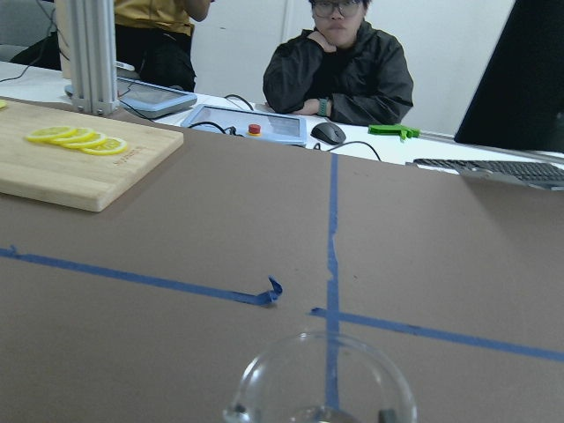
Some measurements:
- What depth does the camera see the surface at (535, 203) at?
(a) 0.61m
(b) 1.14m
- a
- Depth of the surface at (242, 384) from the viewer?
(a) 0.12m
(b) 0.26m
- b
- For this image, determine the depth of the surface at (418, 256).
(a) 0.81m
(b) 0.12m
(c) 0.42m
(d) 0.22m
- c
